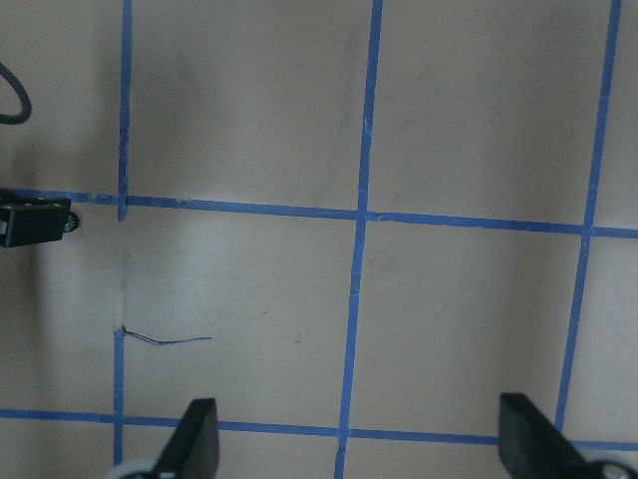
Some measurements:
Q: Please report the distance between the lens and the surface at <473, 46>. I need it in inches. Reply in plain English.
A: Close to 18.1 inches.
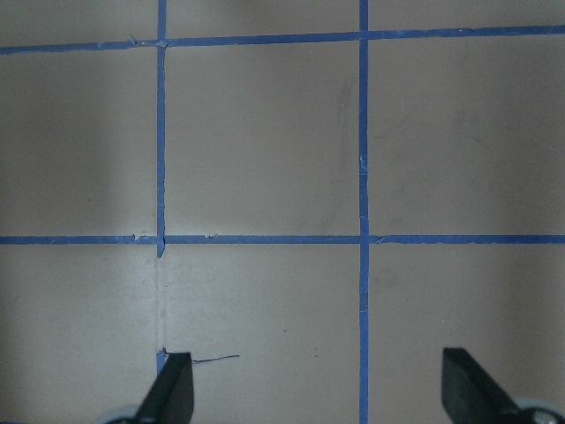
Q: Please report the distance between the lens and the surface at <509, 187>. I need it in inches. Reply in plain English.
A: Close to 18.5 inches.
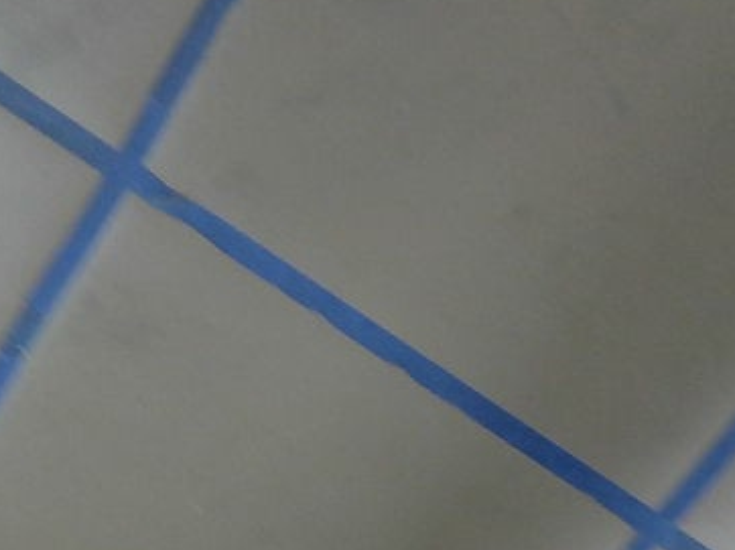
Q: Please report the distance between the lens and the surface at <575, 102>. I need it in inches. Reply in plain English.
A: Close to 13.1 inches.
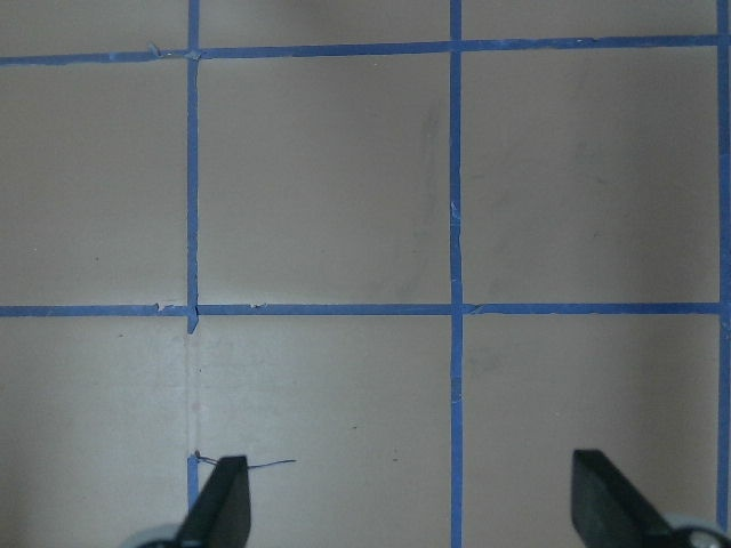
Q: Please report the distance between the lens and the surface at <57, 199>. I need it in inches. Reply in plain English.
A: Close to 19.9 inches.
